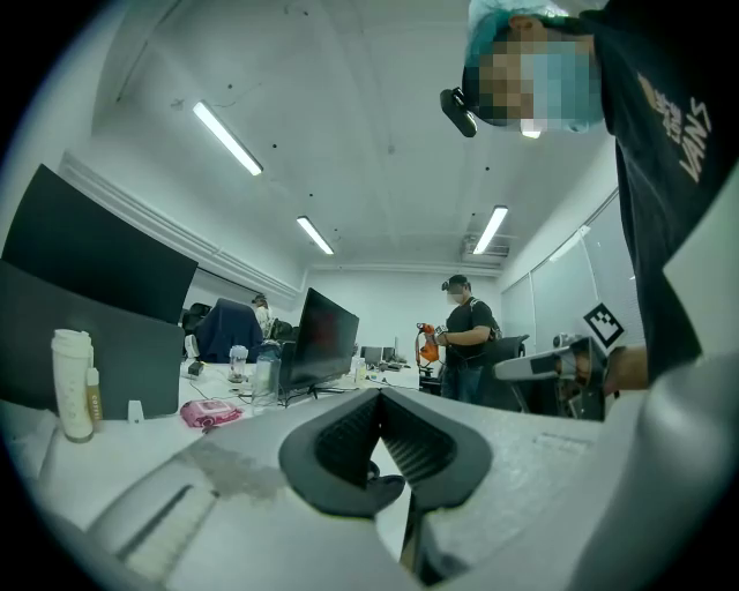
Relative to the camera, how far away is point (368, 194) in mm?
2810

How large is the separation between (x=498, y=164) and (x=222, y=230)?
467.2 cm

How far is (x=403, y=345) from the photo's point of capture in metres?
3.476

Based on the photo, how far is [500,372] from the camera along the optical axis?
19.6 centimetres

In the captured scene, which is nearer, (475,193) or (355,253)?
(475,193)

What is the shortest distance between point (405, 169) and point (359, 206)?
1.151 m

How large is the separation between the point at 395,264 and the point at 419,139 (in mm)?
2514

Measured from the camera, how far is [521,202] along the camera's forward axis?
2.272 meters

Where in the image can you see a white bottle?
(73, 384)

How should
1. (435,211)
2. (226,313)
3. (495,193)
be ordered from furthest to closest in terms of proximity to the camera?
(435,211)
(495,193)
(226,313)

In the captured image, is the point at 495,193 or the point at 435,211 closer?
the point at 495,193

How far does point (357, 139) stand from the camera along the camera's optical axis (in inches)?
73.27

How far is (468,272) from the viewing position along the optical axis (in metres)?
3.407

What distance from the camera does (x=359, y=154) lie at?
2.081m

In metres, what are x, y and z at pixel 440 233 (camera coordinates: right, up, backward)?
(1.381, 1.358, -3.403)

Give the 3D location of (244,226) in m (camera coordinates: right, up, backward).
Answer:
(-2.773, 1.525, -3.045)

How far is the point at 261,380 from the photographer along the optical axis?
0.471m

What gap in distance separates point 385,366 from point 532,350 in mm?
2038
